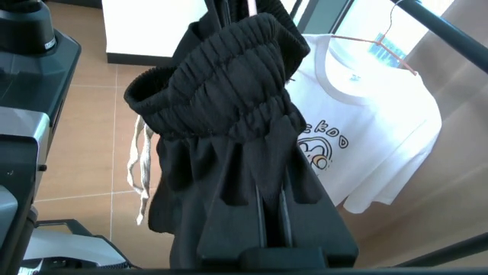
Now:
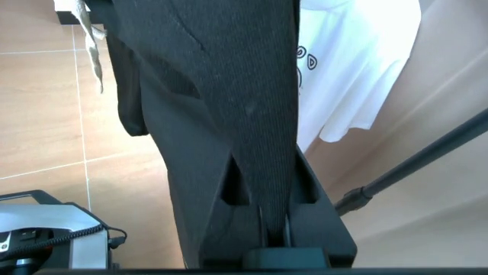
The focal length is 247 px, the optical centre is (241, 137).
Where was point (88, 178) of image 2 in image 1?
[112, 210]
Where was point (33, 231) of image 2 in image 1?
[64, 260]
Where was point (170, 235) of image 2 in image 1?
out of view
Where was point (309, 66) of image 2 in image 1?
[341, 145]
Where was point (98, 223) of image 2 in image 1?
[124, 260]
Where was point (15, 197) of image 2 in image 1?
[53, 224]
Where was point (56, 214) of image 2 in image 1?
[86, 246]
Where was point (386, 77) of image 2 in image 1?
[409, 166]
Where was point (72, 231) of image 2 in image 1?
[99, 265]
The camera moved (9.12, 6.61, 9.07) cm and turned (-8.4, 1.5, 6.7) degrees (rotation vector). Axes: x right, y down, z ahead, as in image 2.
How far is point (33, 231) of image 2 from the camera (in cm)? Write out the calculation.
Same point in image 1: (64, 260)
Lens distortion: small
With the camera's turn undone = (64, 260) rotated by (8.4, -1.5, -6.7) degrees = (79, 238)
Disparity in x = 79 − 33 = 46 px
Pixels from centre = 79 − 241 = -162 px
Depth = (focal length × move right − pixels from centre × move ahead) ÷ disparity = (247 × 9.12 − (-162) × 9.07) ÷ 46 = (2252.64 − (-1469.34)) ÷ 46 = 3721.98 ÷ 46 = 80.9 cm
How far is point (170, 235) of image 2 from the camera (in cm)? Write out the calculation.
Same point in image 1: out of view, so can't triangulate
Depth ≈ 112.6 cm
